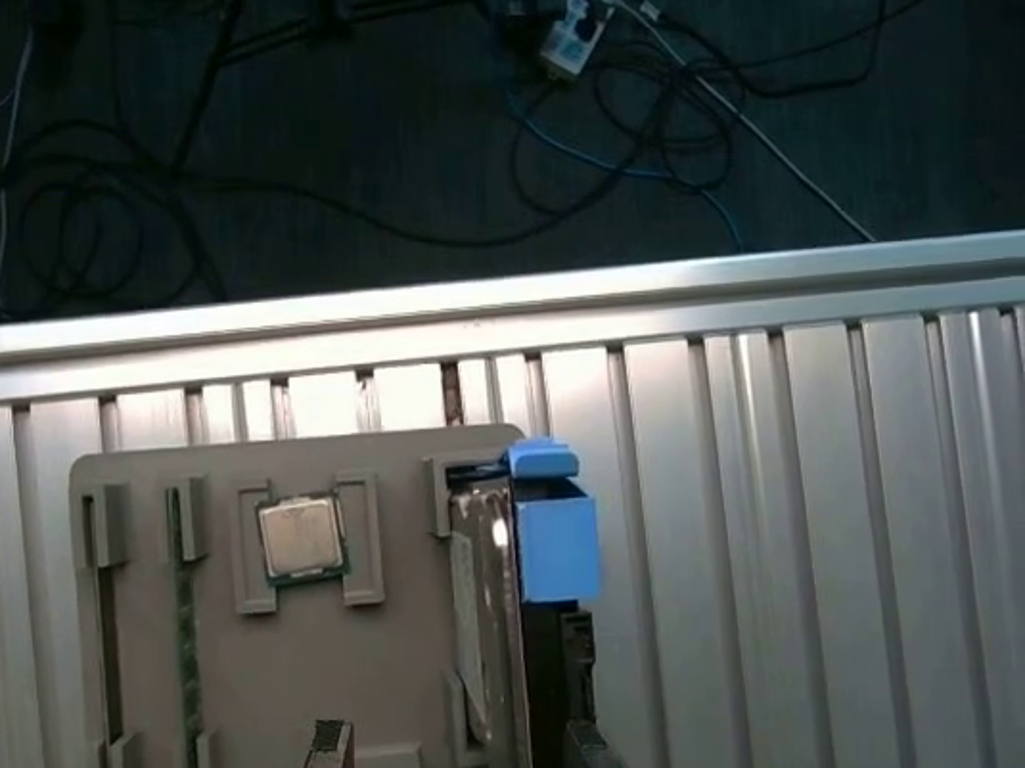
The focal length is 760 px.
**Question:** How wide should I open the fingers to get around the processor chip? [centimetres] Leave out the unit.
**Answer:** 3.4

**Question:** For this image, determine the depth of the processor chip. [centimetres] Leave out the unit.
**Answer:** 33.0

